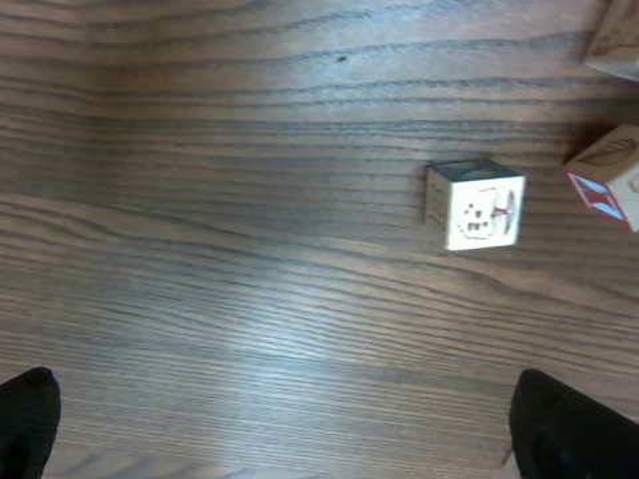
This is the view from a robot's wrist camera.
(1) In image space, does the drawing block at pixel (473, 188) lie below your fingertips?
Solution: no
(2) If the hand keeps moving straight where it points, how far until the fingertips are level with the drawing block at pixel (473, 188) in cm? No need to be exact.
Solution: about 9 cm
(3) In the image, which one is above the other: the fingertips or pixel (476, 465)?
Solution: the fingertips
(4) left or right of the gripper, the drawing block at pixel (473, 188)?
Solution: right
